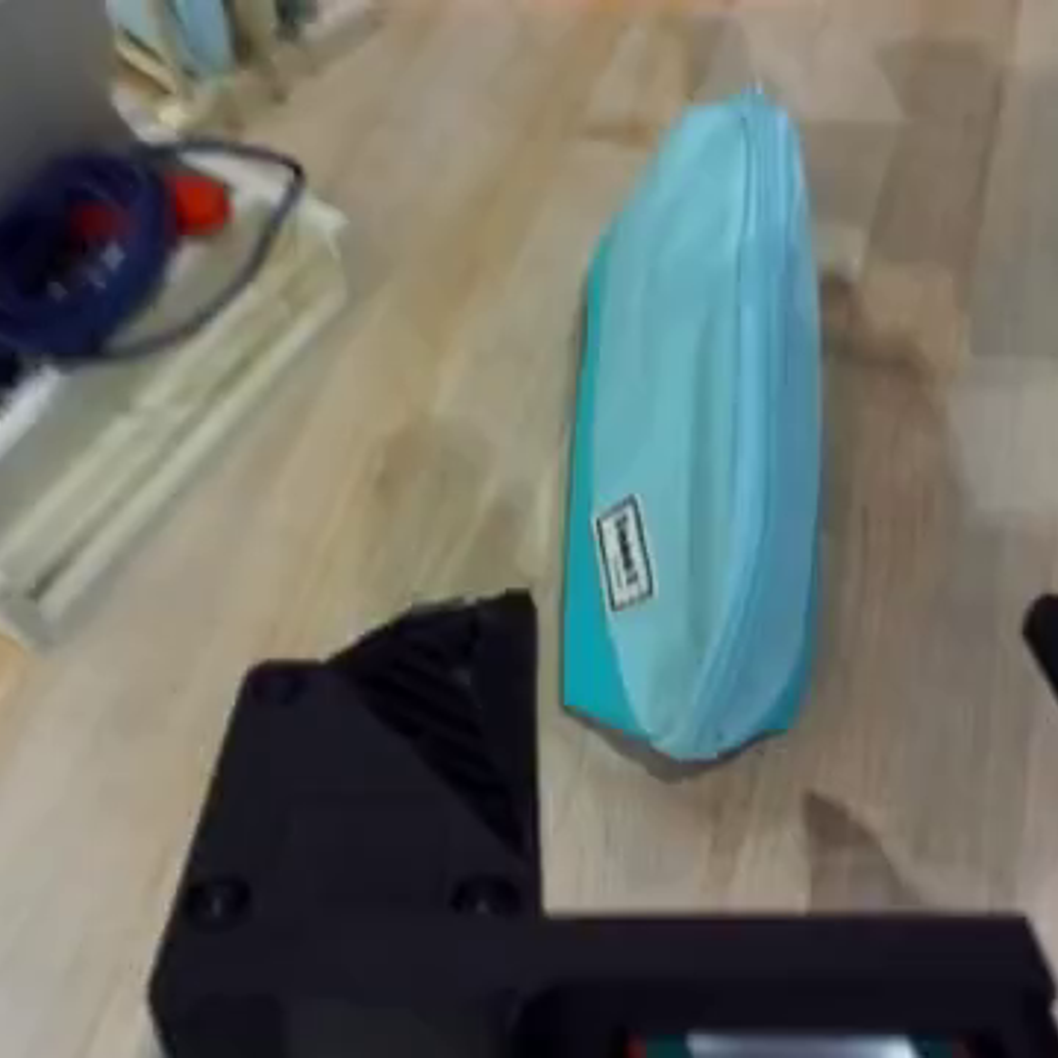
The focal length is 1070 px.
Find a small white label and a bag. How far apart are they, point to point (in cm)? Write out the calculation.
Small white label: at (627, 571), depth ≈ 32.1 cm
Bag: at (692, 504), depth ≈ 30.3 cm
Difference across the image ≈ 2.6 cm
Depth difference = 32.1 - 30.3 = 1.8 cm
Total distance = sqrt(difference across the image^2 + depth difference^2) = sqrt(2.6^2 + 1.8^2) = 3.2 cm
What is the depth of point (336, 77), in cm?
49.4
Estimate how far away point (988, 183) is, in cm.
47.9
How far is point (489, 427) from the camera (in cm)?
40.1
